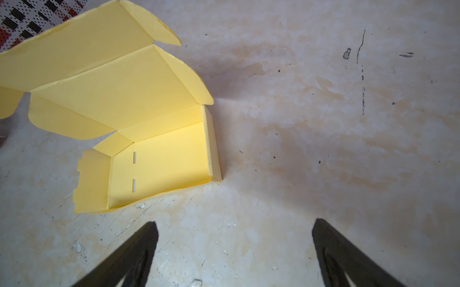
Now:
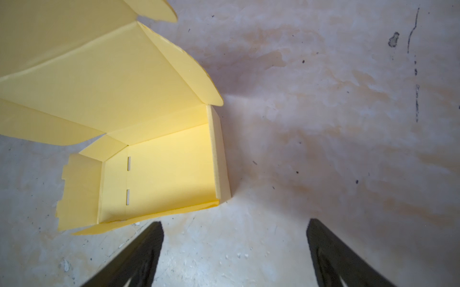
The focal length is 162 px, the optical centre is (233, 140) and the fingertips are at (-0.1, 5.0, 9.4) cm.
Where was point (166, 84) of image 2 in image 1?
[169, 88]
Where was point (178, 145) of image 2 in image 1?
[177, 140]
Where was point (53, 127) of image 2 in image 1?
[77, 124]
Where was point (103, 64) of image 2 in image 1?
[125, 73]
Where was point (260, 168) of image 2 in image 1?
[245, 156]
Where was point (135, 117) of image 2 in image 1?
[143, 116]
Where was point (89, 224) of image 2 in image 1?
[100, 209]
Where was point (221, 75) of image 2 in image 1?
[213, 82]
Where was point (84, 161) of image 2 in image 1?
[97, 155]
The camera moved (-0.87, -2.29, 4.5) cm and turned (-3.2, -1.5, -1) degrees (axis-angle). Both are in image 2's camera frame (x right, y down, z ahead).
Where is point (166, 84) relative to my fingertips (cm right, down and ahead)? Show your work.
In image 1: (169, 88)
Lens distortion: small
With the camera's turn undone = (169, 88) rotated by (3.2, 1.5, 1) degrees = (174, 77)
Parallax in x = 174 − 166 = 8 px, too small to triangulate
Estimated depth ≈ 14.7 cm
Right of the camera ≈ -6.1 cm
Down from the camera ≈ -4.8 cm
From the fingertips = (right, down, depth) − fingertips = (-6.1, -4.8, 14.7) − (-0.1, 5.0, 9.4) = (-6.0, -9.8, 5.3) cm
Would closing now pinch that exact spot? no
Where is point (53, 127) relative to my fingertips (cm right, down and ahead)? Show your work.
In image 1: (77, 124)
Lens distortion: small
With the camera's turn undone = (77, 124) rotated by (3.2, 1.5, 1) degrees = (84, 113)
Parallax in x = 84 − 53 = 31 px
Pixels from centre = 84 − 233 = -149 px
Depth = (focal length × move right − pixels from centre × move ahead) / parallax = (162 × (-0.87) − (-149) × 4.5) / 31 = (-140.94 − (-670.5)) / 31 = 529.56 / 31 = 17.1 cm
Right of the camera ≈ -19.1 cm
Down from the camera ≈ -1.2 cm
From the fingertips = (right, down, depth) − fingertips = (-19.1, -1.2, 17.1) − (-0.1, 5.0, 9.4) = (-19.0, -6.2, 7.7) cm
Would closing now pinch that exact spot? no
